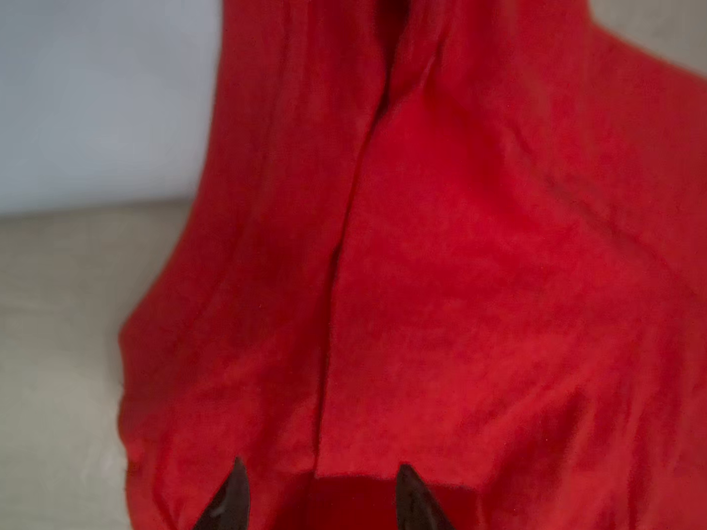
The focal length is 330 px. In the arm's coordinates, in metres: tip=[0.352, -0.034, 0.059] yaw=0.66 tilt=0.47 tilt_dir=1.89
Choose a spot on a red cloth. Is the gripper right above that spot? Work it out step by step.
Red cloth: pixel (483, 259)
Spot straight below the gripper: (302, 426)
Offset right in the picture ≈ 0.074 m
Offset up in the picture ≈ 0.060 m
Picture right, in the arm's axes = (cos(yaw), sin(yaw)) = (cos(0.66), sin(0.66)) = (0.790, 0.613)
Picture up, in the arm's axes = (-sin(yaw), cos(yaw)) = (-0.613, 0.790)
Move = offset right × picture right + offset up × picture up = 0.074 × (0.790, 0.613) + 0.060 × (-0.613, 0.790) = (0.022, 0.093) m
Goal = tip + move = (0.352, -0.034) + (0.022, 0.093) = (0.374, 0.059) m
Distance to move = √(0.022² + 0.093²) = 0.096 m
Lined up (within 0.02 m)? 0.096 ≥ 0.02, so no
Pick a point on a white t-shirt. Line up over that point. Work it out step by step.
White t-shirt: pixel (18, 103)
Spot straight below the gripper: (302, 426)
Offset right in the picture ≈ -0.083 m
Offset up in the picture ≈ 0.101 m
Picture right, in the arm's axes = (cos(yaw), sin(yaw)) = (cos(0.66), sin(0.66)) = (0.790, 0.613)
Picture up, in the arm's axes = (-sin(yaw), cos(yaw)) = (-0.613, 0.790)
Move = offset right × picture right + offset up × picture up = -0.083 × (0.790, 0.613) + 0.101 × (-0.613, 0.790) = (-0.127, 0.029) m
Goal = tip + move = (0.352, -0.034) + (-0.127, 0.029) = (0.225, -0.005) m
Distance to move = √((-0.127)² + 0.029²) = 0.130 m
Lined up before moving (within 0.02 m)? 0.130 ≥ 0.02, so no
